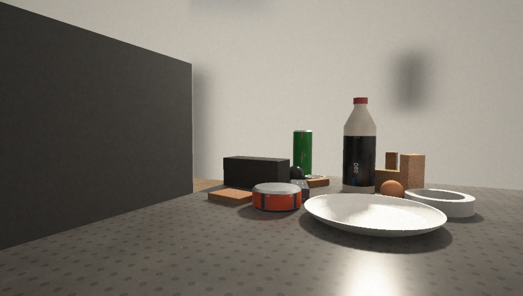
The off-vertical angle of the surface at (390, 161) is 0°.
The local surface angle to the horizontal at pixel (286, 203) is 90°.
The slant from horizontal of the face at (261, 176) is 90°.
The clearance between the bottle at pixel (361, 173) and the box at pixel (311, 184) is 4.4 centimeters.
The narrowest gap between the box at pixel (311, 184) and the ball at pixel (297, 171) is 3.7 centimeters.
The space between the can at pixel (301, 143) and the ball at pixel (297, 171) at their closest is 2.2 centimeters.
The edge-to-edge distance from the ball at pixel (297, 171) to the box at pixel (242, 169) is 5.2 centimeters.
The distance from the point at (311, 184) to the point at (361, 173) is 11.8 centimeters.
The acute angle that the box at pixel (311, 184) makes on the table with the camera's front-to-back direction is 58°.
